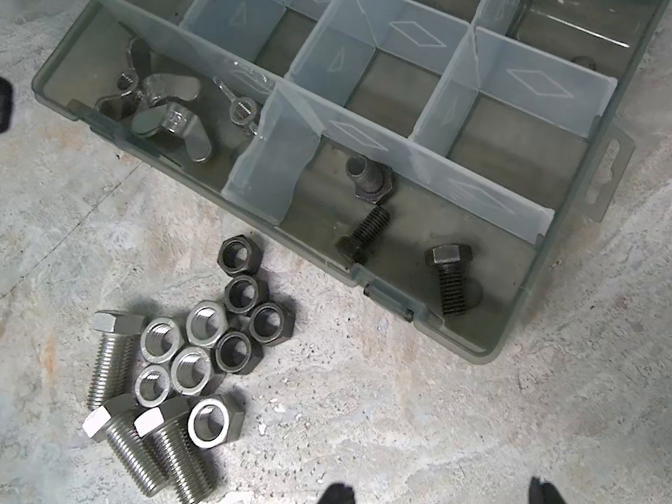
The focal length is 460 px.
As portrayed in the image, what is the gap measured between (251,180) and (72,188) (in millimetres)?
161

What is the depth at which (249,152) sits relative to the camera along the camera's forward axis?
238 mm

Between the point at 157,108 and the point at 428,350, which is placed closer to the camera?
the point at 428,350

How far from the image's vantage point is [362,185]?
0.826 ft

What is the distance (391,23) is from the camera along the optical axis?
25.4 centimetres

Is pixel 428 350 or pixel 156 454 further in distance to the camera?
pixel 156 454

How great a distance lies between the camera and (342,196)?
27.8cm

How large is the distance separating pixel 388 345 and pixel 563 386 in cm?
9.2

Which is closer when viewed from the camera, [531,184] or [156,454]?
[531,184]

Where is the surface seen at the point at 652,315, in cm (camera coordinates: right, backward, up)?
(15.8, -20.6, -3.0)

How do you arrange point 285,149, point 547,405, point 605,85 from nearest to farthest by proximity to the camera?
point 605,85
point 547,405
point 285,149

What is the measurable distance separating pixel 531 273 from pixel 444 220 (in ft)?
0.24

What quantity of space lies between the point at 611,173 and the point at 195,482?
0.25 meters

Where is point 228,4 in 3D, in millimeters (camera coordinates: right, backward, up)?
(-58, -286, 134)

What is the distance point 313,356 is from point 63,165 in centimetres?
21.7

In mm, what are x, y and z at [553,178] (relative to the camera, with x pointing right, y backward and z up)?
(120, -237, 38)

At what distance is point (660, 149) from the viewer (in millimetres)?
222

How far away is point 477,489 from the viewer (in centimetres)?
21.8

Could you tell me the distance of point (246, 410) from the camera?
269 millimetres

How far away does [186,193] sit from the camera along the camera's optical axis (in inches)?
12.48

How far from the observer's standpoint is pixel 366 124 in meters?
0.22

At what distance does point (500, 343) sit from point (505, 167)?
0.343 feet

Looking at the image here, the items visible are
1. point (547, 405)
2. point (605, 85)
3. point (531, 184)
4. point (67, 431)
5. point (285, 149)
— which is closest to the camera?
point (605, 85)
